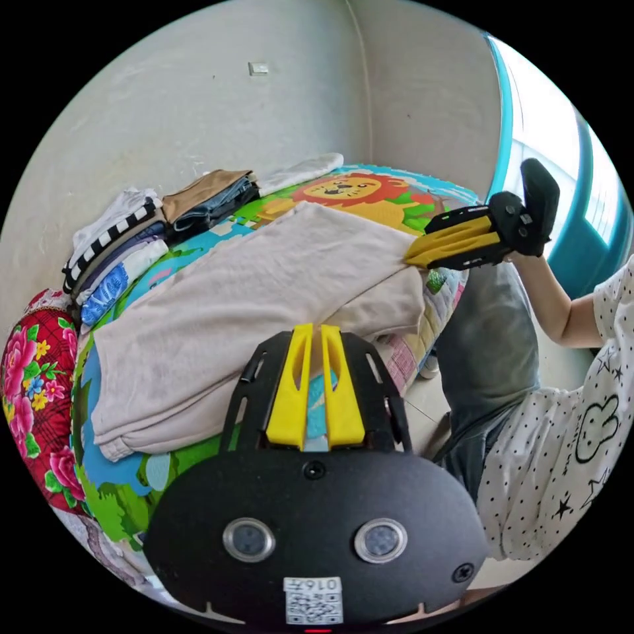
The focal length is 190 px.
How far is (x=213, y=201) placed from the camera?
1.518ft

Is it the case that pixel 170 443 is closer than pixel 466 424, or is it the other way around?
pixel 170 443

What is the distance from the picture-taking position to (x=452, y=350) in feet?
1.327

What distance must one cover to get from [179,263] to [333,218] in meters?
0.412

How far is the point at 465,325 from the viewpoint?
366 millimetres

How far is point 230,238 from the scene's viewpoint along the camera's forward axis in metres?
0.423

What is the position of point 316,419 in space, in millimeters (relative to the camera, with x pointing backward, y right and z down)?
(-169, -3, 95)

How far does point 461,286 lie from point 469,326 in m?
0.103

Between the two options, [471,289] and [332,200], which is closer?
[471,289]

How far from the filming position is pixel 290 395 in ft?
0.246

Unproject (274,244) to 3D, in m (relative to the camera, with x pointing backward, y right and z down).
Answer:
(-0.318, -0.082, -0.145)

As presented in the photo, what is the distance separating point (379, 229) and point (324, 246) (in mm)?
105

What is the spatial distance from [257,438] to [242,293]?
22.4cm

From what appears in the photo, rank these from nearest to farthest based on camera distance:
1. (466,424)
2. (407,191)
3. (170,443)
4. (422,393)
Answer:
(170,443) → (466,424) → (407,191) → (422,393)

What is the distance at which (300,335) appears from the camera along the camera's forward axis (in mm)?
110

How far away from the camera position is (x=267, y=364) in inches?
3.50

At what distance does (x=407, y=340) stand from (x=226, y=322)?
233 millimetres

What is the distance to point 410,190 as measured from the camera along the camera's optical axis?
0.462m

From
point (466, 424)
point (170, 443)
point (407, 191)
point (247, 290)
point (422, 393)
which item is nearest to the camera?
point (170, 443)

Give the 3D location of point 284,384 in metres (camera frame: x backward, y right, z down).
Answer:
(-0.080, -0.016, 0.027)

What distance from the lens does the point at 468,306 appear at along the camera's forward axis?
1.162 ft

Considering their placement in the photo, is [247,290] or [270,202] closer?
[247,290]

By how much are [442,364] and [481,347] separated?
131 millimetres
